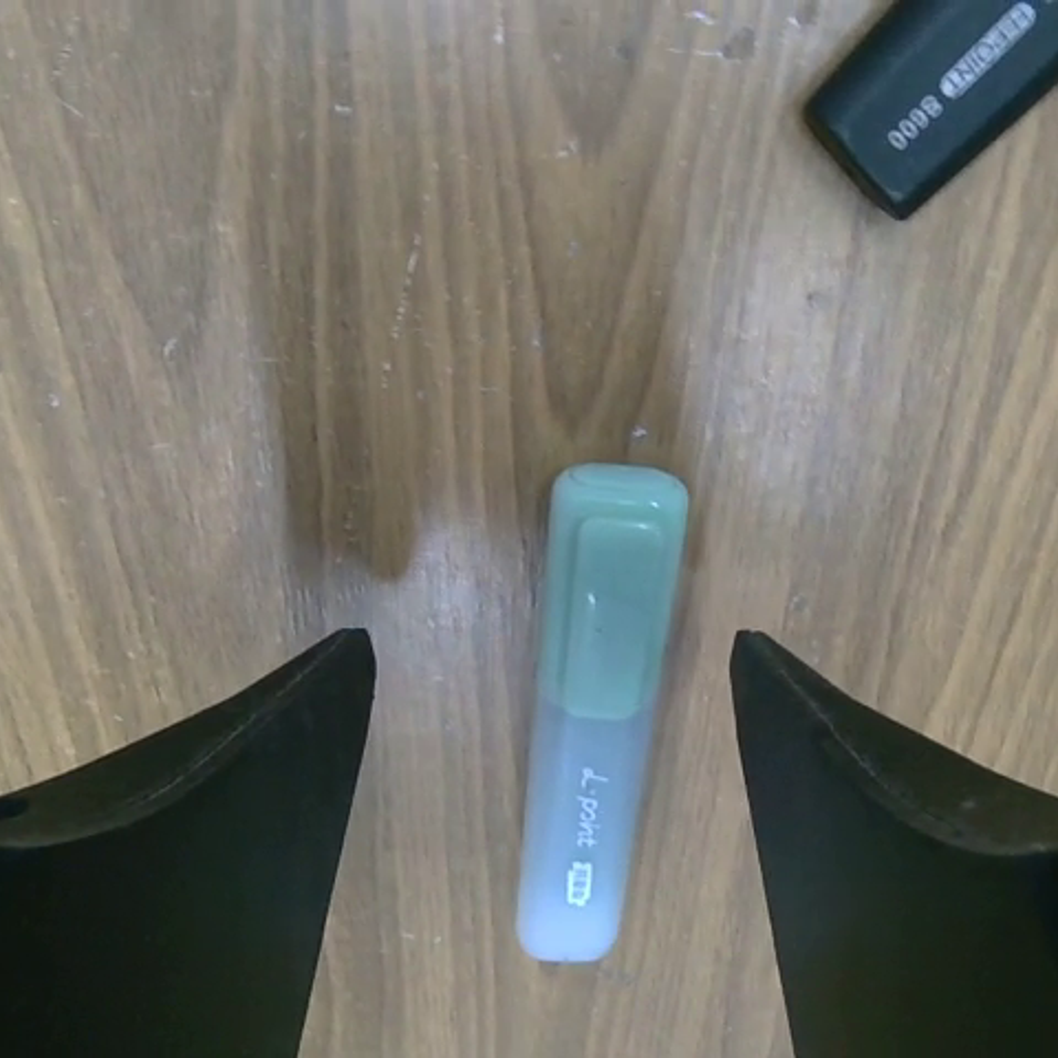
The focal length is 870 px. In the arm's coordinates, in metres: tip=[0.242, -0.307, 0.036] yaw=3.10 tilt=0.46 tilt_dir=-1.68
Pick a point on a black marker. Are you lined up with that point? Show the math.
Black marker: at (946, 71)
Going straight down, the gripper lands at: (550, 635)
Offset right in the picture ~ 0.056 m
Offset up in the picture ~ 0.088 m
Picture right, in the arm's axes = (cos(yaw), sin(yaw)) = (cos(3.10), sin(3.10)) = (-0.999, 0.042)
Picture up, in the arm's axes = (-sin(yaw), cos(yaw)) = (-0.042, -0.999)
Move = offset right * picture right + offset up * picture up = 0.056 * (-0.999, 0.042) + 0.088 * (-0.042, -0.999) = (-0.060, -0.086) m
Goal = tip + move = (0.242, -0.307) + (-0.060, -0.086) = (0.182, -0.393) m
Distance to move = sqrt((-0.060)**2 + (-0.086)**2) = 0.105 m
Lined up (within 0.02 m)? 0.105 >= 0.02, so no
